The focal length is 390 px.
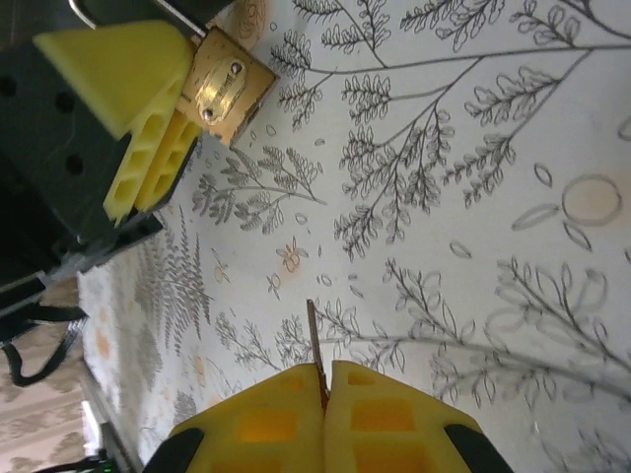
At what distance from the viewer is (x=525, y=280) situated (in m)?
0.079

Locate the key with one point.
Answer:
(314, 340)

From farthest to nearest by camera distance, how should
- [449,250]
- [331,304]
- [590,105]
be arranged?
[331,304], [449,250], [590,105]

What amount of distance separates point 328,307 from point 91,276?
1.564ft

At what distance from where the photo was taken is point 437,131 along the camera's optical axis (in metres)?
0.091

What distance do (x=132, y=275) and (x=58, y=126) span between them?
246mm

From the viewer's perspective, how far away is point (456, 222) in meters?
0.089

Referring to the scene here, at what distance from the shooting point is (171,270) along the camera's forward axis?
0.248 meters

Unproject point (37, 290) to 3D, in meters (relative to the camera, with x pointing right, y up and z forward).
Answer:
(-0.095, -0.018, 0.129)

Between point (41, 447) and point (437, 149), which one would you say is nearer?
point (437, 149)

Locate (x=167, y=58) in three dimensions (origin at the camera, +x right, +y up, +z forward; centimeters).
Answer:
(-4.6, 5.4, 11.6)

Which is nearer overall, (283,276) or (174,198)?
(283,276)

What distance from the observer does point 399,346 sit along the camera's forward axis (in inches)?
4.17

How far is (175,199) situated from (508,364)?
8.01 inches

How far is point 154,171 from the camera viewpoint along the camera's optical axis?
0.143m

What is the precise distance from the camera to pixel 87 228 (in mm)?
115

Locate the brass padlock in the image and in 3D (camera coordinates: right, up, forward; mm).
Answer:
(225, 89), at (-31, 48, 126)

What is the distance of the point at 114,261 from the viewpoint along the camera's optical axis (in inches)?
14.86

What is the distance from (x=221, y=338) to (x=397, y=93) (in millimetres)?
149
